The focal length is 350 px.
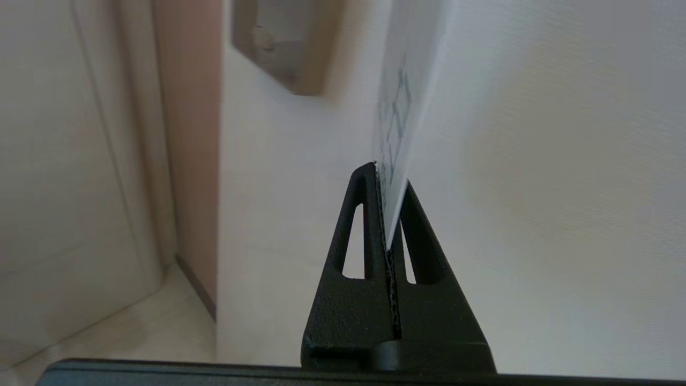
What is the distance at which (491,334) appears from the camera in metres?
0.213

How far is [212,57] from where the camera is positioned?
1.498 ft

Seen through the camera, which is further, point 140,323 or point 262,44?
point 140,323

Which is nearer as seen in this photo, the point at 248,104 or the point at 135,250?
the point at 248,104

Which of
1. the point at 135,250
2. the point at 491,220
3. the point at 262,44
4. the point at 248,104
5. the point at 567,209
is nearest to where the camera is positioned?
the point at 567,209

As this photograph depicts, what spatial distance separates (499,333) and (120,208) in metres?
0.718

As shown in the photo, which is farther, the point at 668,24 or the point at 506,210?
the point at 506,210

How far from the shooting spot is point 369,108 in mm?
204

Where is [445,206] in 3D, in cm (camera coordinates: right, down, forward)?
(5.7, 0.7, 19.6)

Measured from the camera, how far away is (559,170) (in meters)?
0.147

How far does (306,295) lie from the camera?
1.194 feet

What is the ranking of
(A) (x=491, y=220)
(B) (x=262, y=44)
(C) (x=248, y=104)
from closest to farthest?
(A) (x=491, y=220) < (B) (x=262, y=44) < (C) (x=248, y=104)

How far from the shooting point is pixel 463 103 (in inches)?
6.42

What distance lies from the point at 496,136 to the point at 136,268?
0.902 m

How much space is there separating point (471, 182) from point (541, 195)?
0.107ft

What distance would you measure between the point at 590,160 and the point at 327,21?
0.457 feet

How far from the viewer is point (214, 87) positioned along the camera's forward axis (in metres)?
0.485

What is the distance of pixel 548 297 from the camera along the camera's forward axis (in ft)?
0.576

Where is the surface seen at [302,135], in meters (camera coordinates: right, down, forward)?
(-0.031, -0.043, 0.258)

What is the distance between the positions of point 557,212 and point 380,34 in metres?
0.121

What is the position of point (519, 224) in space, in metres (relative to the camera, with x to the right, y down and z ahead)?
(0.086, 0.015, 0.170)

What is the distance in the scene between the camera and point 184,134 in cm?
63.6

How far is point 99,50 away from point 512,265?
585 millimetres
